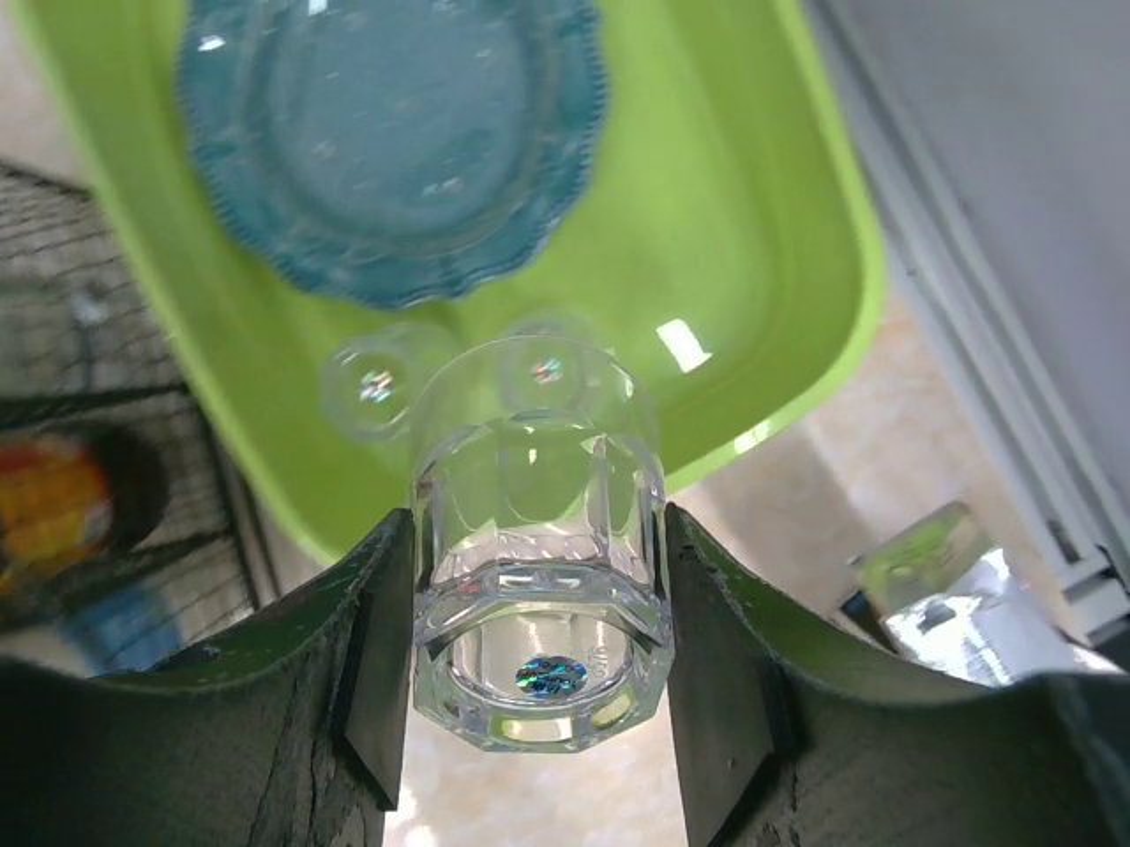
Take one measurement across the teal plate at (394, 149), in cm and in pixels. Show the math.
Real size ≈ 19.0 cm
Opposite edges: (191, 154), (592, 154)
Apparent size = 592 - 191 = 401 px
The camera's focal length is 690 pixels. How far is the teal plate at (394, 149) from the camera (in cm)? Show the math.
Depth = focal length · real size / apparent size = 690 · 19.0 / 401 = 32.7 cm
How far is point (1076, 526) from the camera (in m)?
0.378
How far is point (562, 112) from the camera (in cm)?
32.3
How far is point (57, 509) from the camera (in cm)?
26.4
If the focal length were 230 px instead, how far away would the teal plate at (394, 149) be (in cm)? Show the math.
Depth = focal length · real size / apparent size = 230 · 19.0 / 401 = 10.9 cm
